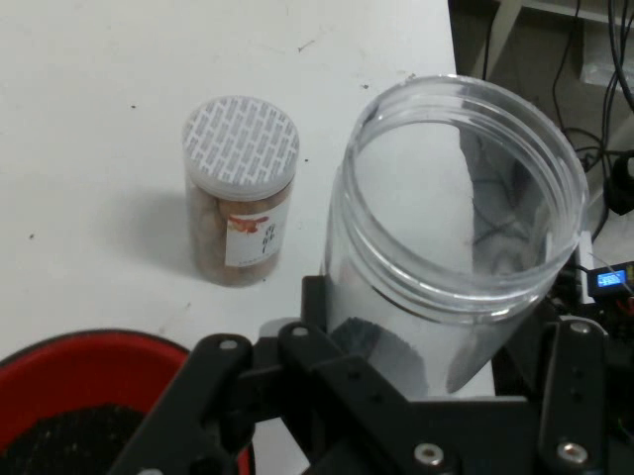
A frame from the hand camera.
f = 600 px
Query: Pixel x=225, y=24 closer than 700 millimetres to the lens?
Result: Yes.
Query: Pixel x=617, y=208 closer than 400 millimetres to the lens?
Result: No.
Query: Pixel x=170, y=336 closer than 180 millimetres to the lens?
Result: No.
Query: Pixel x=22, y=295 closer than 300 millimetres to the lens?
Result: No.
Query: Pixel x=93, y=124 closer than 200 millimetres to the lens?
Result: No.
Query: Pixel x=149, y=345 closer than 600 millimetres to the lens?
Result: Yes.
